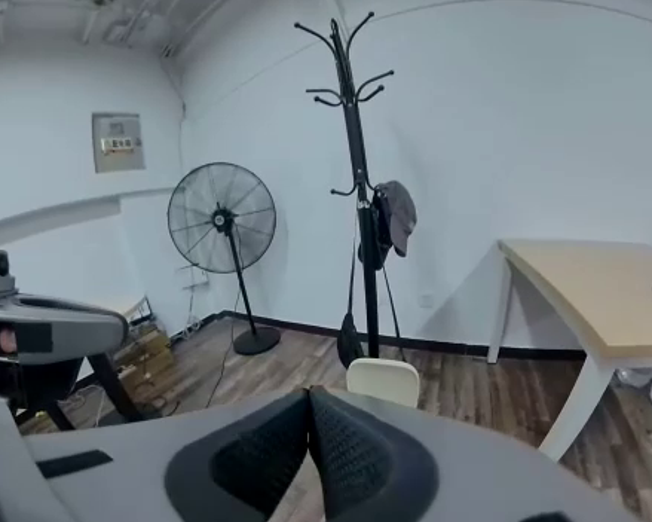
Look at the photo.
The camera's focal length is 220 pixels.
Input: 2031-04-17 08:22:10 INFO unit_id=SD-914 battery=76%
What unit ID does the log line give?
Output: SD-914
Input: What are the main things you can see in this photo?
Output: There is a standing fan, a coat rack with things hanging on it, a table, a small pale seat or panel, a metal box on the wall and a dark gripper in front.
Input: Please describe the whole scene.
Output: This is a corner of a white-walled room with a wood-look floor, seen past a dark two-fingered gripper. A black fan and a black coat rack stand near the walls, and a light-topped table is on the right. Part of a grey device and some brown boxes are on the left.
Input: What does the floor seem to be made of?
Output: Wood or wood-look planks
Input: What's the camera depth reading for pixel (184, 406)? Use m.
Output: Its depth is about 1.11 m.
Input: Say whether the point @ (380, 381) is located less than 1 m from the camera that shot this. Yes or no?
Output: yes
